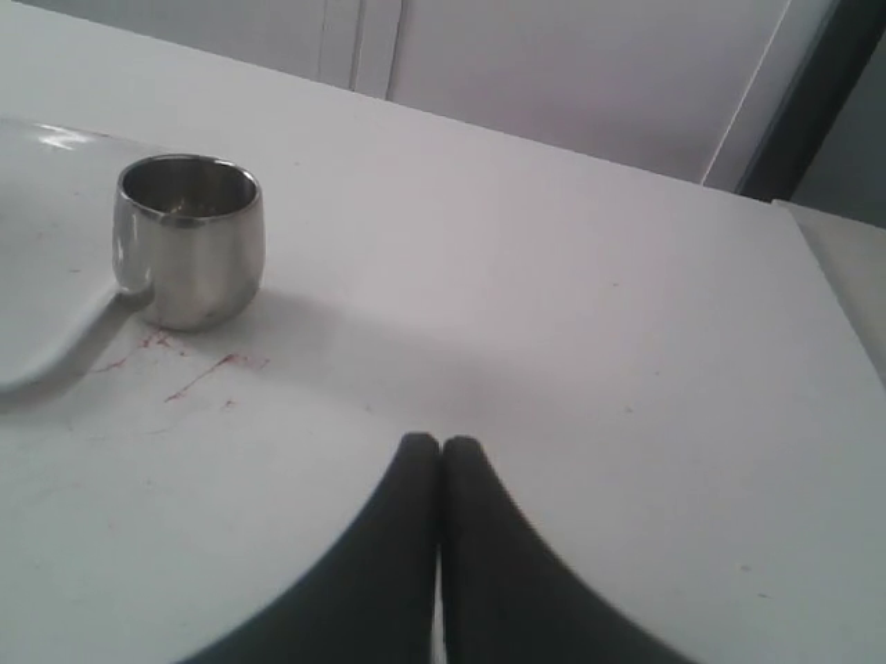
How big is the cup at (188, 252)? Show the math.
True size ≈ 9.8 cm
Opposite edges: (188, 154), (188, 331)
Size in the image = 331 - 154 = 177 px
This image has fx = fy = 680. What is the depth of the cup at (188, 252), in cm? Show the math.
Depth = focal length × true size / size in the image = 680 × 9.8 / 177 = 37.6 cm
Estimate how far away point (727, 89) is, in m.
1.023
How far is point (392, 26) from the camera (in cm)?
102.6
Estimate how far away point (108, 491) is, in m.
0.296
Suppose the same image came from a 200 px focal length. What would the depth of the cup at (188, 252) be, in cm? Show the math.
Depth = focal length × true size / size in the image = 200 × 9.8 / 177 = 11.1 cm
